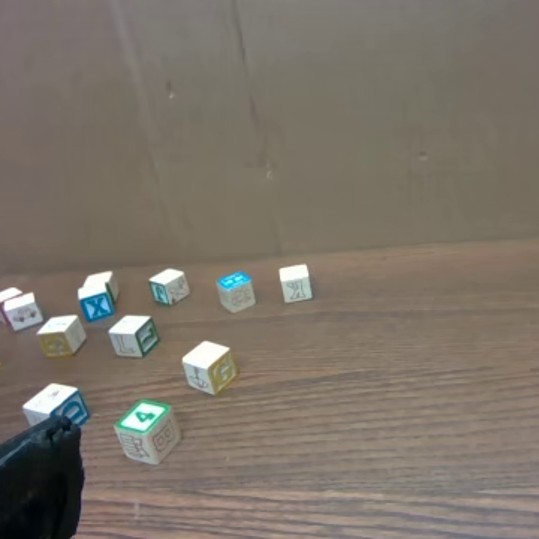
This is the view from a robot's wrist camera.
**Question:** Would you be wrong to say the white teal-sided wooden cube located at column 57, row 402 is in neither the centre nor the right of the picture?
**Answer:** no

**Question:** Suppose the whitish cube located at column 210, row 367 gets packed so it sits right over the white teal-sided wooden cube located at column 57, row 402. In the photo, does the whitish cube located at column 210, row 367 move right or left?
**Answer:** left

